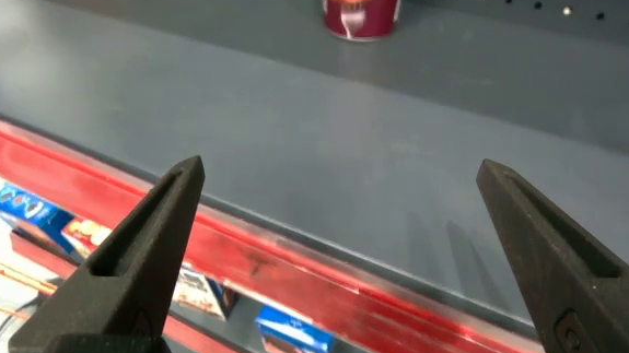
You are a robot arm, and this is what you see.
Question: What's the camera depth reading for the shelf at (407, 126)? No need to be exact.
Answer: 22 centimeters.

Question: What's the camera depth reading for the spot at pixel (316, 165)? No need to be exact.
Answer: 19 centimeters.

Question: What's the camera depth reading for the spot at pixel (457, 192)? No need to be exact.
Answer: 18 centimeters.

